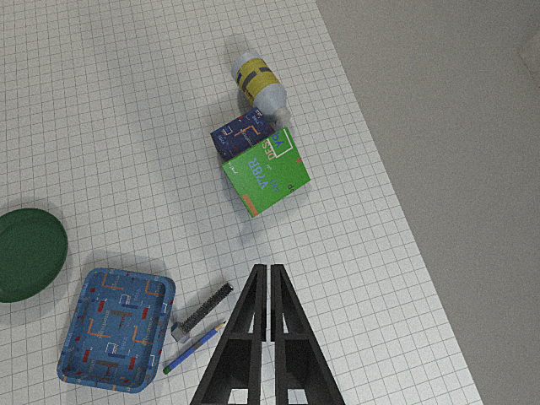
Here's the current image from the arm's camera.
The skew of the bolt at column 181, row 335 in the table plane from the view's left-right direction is 43°.
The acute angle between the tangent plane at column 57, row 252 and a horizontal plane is 0°.
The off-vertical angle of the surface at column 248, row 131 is 90°.
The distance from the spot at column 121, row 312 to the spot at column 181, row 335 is 100 mm.
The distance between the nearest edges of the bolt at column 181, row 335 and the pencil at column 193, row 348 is 11 mm.
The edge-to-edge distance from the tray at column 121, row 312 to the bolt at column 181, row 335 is 9 mm.
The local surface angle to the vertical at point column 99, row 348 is 90°.
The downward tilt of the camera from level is 75°.
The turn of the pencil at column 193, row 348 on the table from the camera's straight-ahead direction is 48°.
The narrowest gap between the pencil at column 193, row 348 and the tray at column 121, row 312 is 9 mm.
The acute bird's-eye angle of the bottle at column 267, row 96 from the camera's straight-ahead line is 35°.
